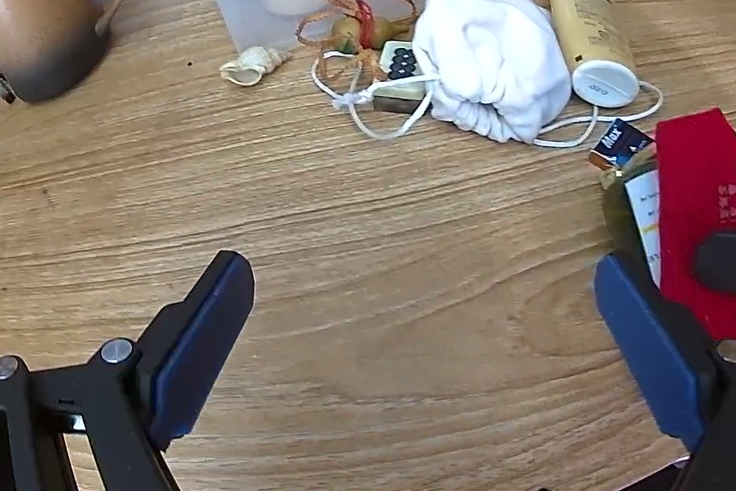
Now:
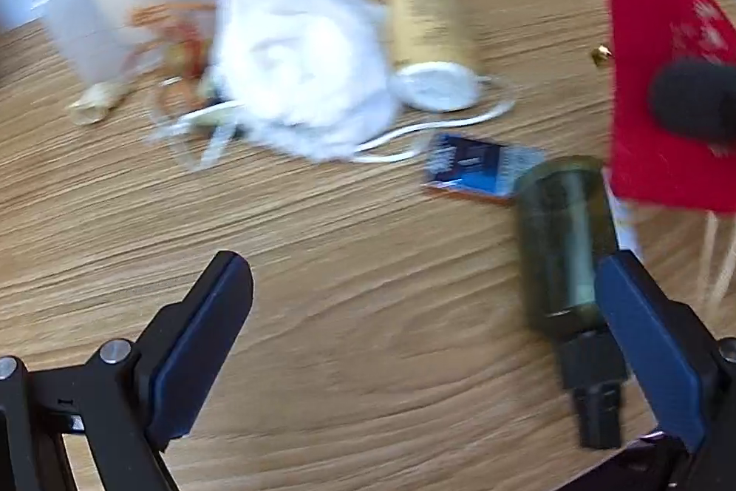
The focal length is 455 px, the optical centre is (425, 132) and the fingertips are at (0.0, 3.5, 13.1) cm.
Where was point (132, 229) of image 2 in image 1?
[298, 192]
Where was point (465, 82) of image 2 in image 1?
[626, 83]
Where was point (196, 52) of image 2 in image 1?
[365, 28]
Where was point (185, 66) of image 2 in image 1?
[355, 39]
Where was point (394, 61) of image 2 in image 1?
[572, 56]
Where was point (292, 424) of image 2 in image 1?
[473, 387]
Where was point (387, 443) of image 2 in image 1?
[562, 403]
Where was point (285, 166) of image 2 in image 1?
[465, 143]
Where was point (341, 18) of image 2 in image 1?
[528, 11]
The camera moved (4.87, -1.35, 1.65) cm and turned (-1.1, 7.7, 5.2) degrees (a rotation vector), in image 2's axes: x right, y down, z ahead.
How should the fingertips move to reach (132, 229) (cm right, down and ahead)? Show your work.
Same point in image 1: (298, 192)
Lens distortion: too large to triangulate
Depth: about 15.9 cm
Right of the camera: about -12.3 cm
Down from the camera: about 4.1 cm
Offset = (right, down, depth) - fingertips = (-12.3, 4.1, 15.9) - (0.0, 3.5, 13.1) = (-12.3, 0.6, 2.8) cm
Between the fingers? no
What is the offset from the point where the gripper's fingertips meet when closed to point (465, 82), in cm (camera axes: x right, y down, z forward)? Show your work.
Same point in image 1: (626, 83)
Lens distortion: too large to triangulate
Depth: about 19.0 cm
Right of the camera = (x - centre x) * depth / focal length = (465 - 425) * 19.0 / 455 = 1.7 cm
Down from the camera = (y - centre y) * depth / focal length = (82 - 132) * 19.0 / 455 = -2.1 cm
Offset = (right, down, depth) - fingertips = (1.7, -2.1, 19.0) - (0.0, 3.5, 13.1) = (1.7, -5.6, 5.9) cm
Between the fingers? no
